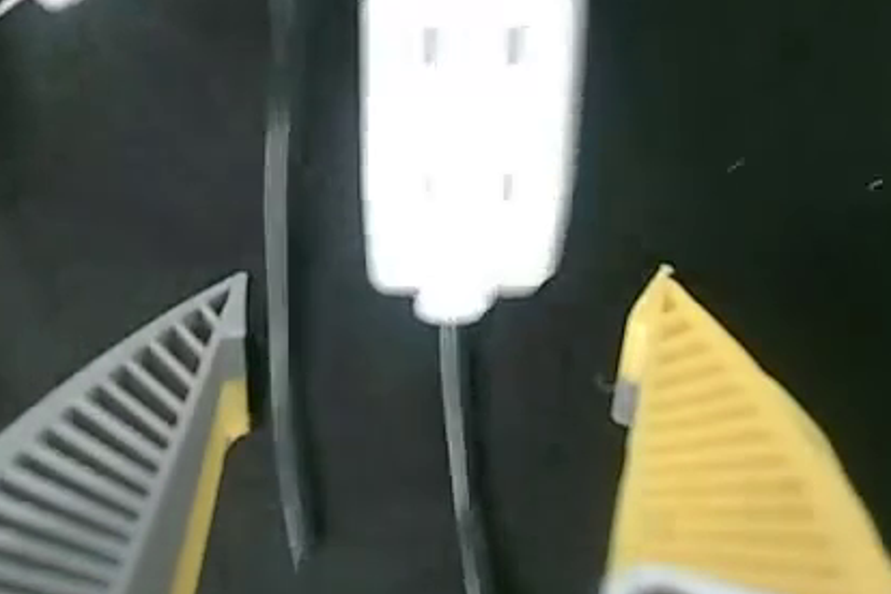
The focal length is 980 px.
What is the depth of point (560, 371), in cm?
17.1
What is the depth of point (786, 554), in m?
0.080
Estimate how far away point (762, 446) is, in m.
0.092
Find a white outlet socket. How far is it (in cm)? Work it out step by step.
Pixel: (472, 134)
Endpoints: (362, 143), (575, 143)
Size in pixels = 575 − 362 = 213 px
Real size ≈ 3.5 cm
Depth = focal length × real size ÷ size in pixels = 980 × 3.5 ÷ 213 = 16.1 cm
